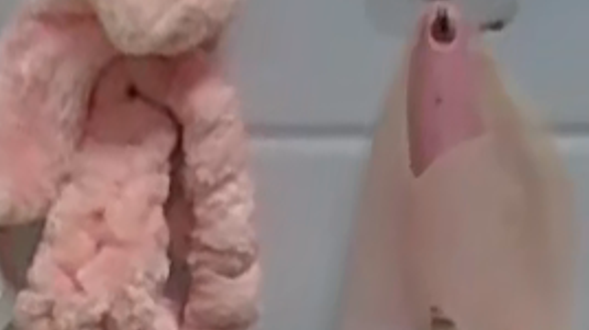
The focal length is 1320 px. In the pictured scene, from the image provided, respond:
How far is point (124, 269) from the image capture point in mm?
471

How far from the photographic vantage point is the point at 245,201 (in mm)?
506

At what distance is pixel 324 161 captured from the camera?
533 mm

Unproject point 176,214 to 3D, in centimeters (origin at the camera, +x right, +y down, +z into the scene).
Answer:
(-4.6, 2.0, 52.2)

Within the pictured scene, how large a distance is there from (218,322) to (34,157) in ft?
0.314

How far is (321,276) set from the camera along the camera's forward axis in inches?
22.27

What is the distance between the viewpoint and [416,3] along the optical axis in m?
0.527

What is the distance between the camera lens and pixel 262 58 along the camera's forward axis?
1.877 feet

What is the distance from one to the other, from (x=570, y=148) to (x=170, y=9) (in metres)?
0.174

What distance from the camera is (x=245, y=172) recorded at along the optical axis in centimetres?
51.9

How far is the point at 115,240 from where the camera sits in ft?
1.556

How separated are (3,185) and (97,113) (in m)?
0.043

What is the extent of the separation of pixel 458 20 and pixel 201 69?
9.9 cm

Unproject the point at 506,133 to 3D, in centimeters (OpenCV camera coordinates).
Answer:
(8.4, -1.3, 51.8)

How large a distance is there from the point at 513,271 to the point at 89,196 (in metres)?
0.191

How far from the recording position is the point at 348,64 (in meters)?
0.566

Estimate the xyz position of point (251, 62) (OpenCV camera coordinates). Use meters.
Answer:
(-0.018, -0.044, 0.580)

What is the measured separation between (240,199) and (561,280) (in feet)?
0.510
